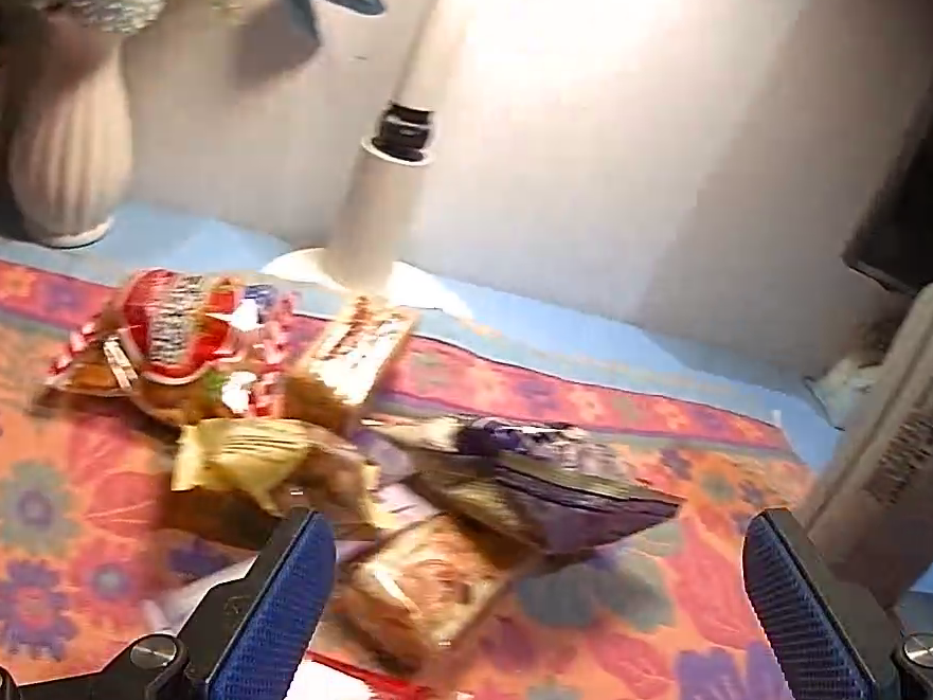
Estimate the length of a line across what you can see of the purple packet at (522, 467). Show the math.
Real size ≈ 4.9 cm
Opposite edges: (492, 530), (544, 424)
Size in the image = √((544 - 492)² + (530 - 424)²) = 118 px
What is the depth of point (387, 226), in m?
0.418
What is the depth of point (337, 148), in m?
0.459
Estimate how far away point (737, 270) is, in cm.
58.2
